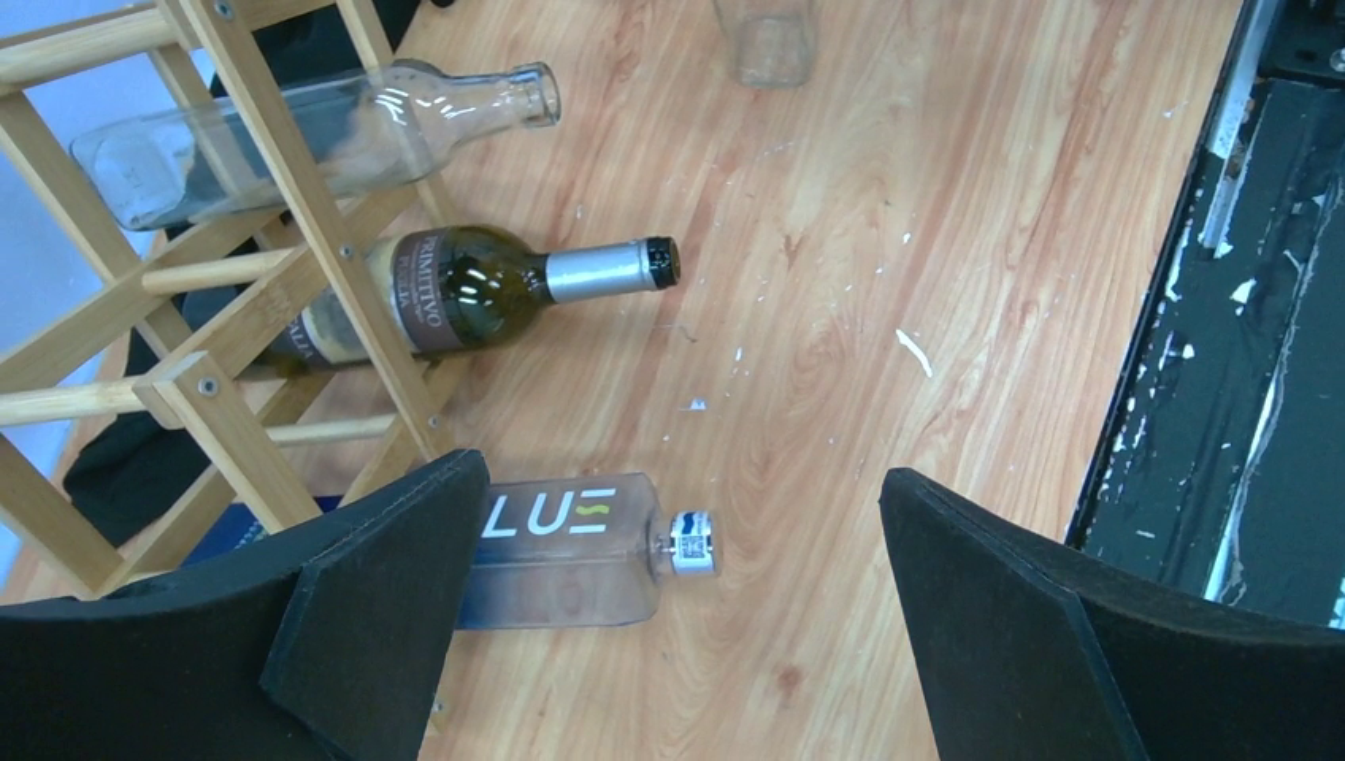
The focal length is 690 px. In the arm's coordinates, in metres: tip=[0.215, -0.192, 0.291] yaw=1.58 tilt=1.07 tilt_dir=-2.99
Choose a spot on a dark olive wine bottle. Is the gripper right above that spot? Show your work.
Dark olive wine bottle: pixel (460, 294)
Spot straight below the gripper: (800, 499)
Offset right in the picture ≈ -0.168 m
Offset up in the picture ≈ 0.105 m
Picture right, in the arm's axes = (cos(yaw), sin(yaw)) = (cos(1.58), sin(1.58)) = (-0.009, 1.000)
Picture up, in the arm's axes = (-sin(yaw), cos(yaw)) = (-1.000, -0.009)
Move = offset right · picture right + offset up · picture up = -0.168 · (-0.009, 1.000) + 0.105 · (-1.000, -0.009) = (-0.103, -0.169) m
Target = tip + move = (0.215, -0.192) + (-0.103, -0.169) = (0.112, -0.361) m
Distance to move = √((-0.103)² + (-0.169)²) = 0.198 m
Lined up (within 0.02 m)? 0.198 ≥ 0.02, so no
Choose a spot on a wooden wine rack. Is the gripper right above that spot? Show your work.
Wooden wine rack: pixel (254, 313)
Spot straight below the gripper: (800, 499)
Offset right in the picture ≈ -0.202 m
Offset up in the picture ≈ 0.069 m
Picture right, in the arm's axes = (cos(yaw), sin(yaw)) = (cos(1.58), sin(1.58)) = (-0.009, 1.000)
Picture up, in the arm's axes = (-sin(yaw), cos(yaw)) = (-1.000, -0.009)
Move = offset right · picture right + offset up · picture up = -0.202 · (-0.009, 1.000) + 0.069 · (-1.000, -0.009) = (-0.067, -0.203) m
Target = tip + move = (0.215, -0.192) + (-0.067, -0.203) = (0.148, -0.395) m
Distance to move = √((-0.067)² + (-0.203)²) = 0.214 m
Lined up (within 0.02 m)? 0.214 ≥ 0.02, so no
